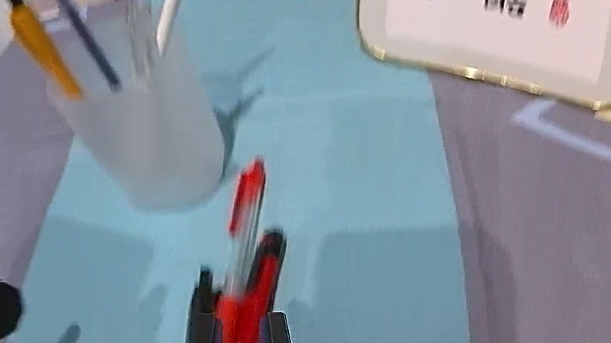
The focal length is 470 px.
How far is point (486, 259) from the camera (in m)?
0.21
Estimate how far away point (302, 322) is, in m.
0.21
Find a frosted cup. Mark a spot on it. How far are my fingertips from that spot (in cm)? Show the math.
Where the fingertips would meet: pixel (247, 335), depth ≈ 12.9 cm
Frosted cup: pixel (156, 138), depth ≈ 22.4 cm
Forward = object depth − fingertip depth = 22.4 − 12.9 = 9.5 cm
Right of the fingertips ≈ -4.4 cm
Down from the fingertips ≈ -7.0 cm
Straight-line distance = √(forward² + right² + down²) = √(9.5² + (-4.4)² + (-7.0)²) = 12.6 cm
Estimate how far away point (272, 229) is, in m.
0.24
